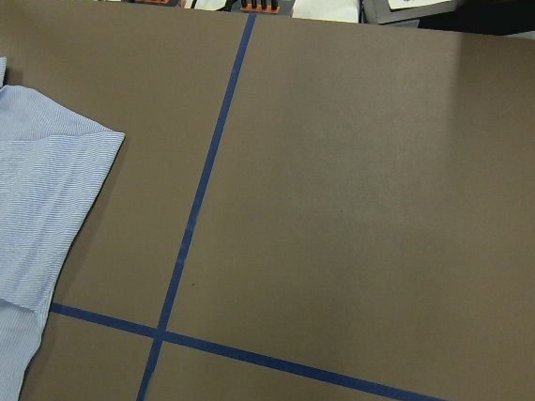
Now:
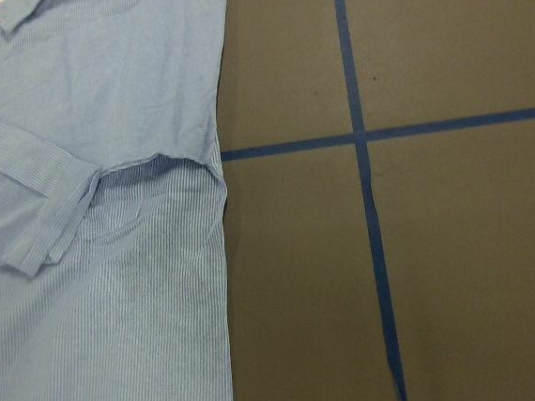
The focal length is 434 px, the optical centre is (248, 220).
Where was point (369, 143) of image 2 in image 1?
[164, 342]
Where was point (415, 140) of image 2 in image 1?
[198, 354]
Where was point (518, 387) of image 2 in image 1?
out of view
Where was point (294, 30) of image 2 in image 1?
[151, 212]
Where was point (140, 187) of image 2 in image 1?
out of view
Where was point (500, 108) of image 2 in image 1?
[273, 351]
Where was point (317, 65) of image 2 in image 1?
[155, 253]
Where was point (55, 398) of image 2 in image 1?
out of view
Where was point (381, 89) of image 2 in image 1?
[193, 296]
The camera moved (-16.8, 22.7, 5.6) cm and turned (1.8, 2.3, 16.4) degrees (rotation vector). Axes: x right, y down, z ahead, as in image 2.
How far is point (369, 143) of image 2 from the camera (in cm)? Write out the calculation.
Match in image 1: (164, 342)
Lens distortion: small
Without the rotation = (164, 342) rotated by (-1.8, -2.3, -16.4) degrees = (186, 379)
Shift in y = 379 - 143 = 236 px
Pixels from centre = 379 - 220 = 159 px
Depth = (focal length · move down - pixels from centre · move ahead) / shift = (434 · 22.7 - 159 · 5.6) / 236 = (9851.8 - 890.4) / 236 = 8961.4 / 236 = 38.0 cm
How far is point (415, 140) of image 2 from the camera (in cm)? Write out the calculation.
Match in image 1: (198, 354)
Lens distortion: small
Without the rotation = (198, 354) rotated by (-1.8, -2.3, -16.4) degrees = (222, 381)
Shift in y = 381 - 140 = 241 px
Pixels from centre = 381 - 220 = 161 px
Depth = (focal length · move down - pixels from centre · move ahead) / shift = (434 · 22.7 - 161 · 5.6) / 241 = (9851.8 - 901.6) / 241 = 8950.2 / 241 = 37.1 cm
